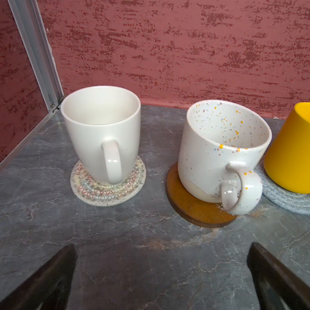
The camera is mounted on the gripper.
Operator: Check: the beige woven coaster at [87, 191] nearer than 0.4 m to camera? Reply YES or NO.
Robot: YES
Operator: So how far is the brown disc at [191, 206] from the beige woven coaster at [87, 191]?
Robot: 0.137 m or so.
Operator: whether the brown disc at [191, 206] is farther from the viewer than point [32, 27]
Reply YES or NO.
Robot: NO
Operator: Less than 0.08 m from the camera: is that where point [102, 262] is? Reply YES or NO.
Robot: NO
Operator: Which is nearer to the camera, would you say: point [61, 200] or point [224, 157]?
Robot: That would be point [224, 157].
Operator: what is distance of point [198, 175] to the camera
Robot: 0.188 m or so.
Operator: From where this photo was taken, how far away is point [196, 251]?
Robot: Its depth is about 0.194 m.
Operator: What is the true 3D distance from point [61, 200] to point [198, 175]?
Robot: I'd say 0.177 m.
